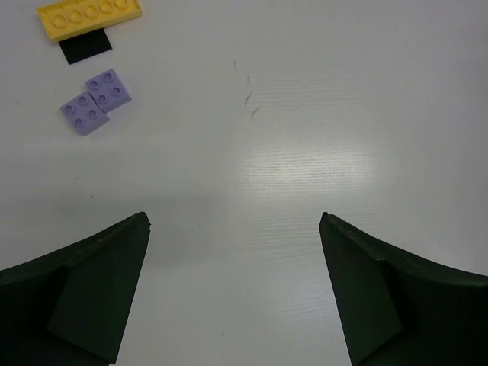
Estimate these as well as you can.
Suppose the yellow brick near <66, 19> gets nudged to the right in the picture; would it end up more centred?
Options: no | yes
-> yes
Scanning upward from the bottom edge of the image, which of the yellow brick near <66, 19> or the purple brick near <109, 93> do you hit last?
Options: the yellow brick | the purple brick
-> the yellow brick
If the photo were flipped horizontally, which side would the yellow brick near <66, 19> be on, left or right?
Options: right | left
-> right
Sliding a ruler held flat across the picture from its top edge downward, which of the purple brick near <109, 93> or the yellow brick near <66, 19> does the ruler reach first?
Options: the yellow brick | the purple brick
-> the yellow brick
